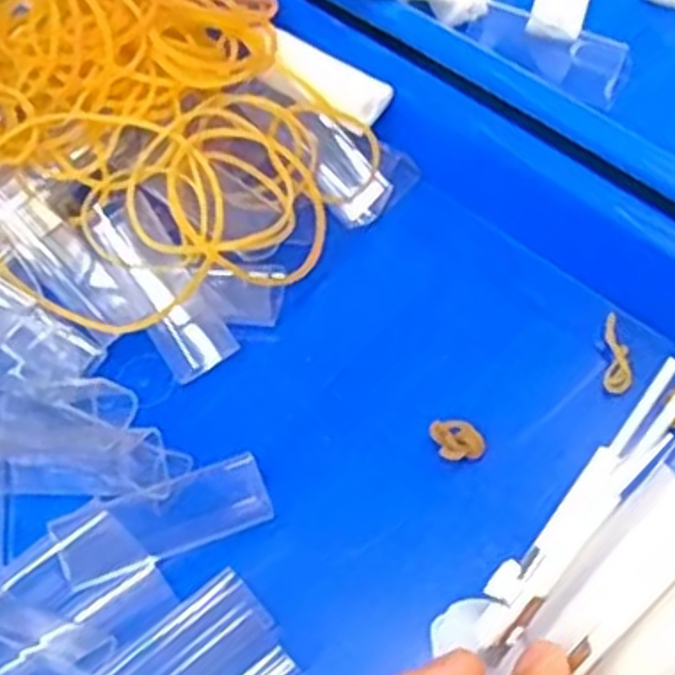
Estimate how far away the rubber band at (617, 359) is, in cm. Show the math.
Edges: (616, 313), (615, 397)
Physical size: about 2.4 cm
Size in pixels = sqrt((616 - 615)^2 + (397 - 313)^2) = 84 px
Focal length: about 1040 px
Distance from the camera = focal length * physical size / size in pixels = 1040 * 2.4 / 84 = 29.7 cm
